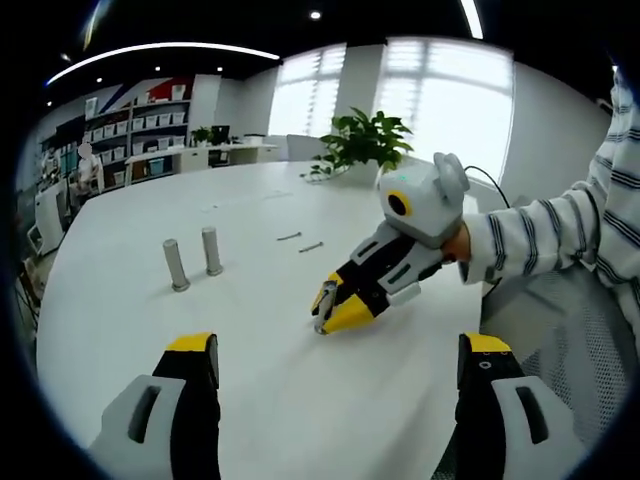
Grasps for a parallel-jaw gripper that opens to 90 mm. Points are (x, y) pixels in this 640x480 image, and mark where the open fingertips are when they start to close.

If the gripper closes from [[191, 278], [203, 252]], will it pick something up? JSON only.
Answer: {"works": false, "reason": "misses"}

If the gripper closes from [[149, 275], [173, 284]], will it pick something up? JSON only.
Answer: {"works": false, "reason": "misses"}

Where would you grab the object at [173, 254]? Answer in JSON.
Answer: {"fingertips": [[160, 269], [189, 260]]}

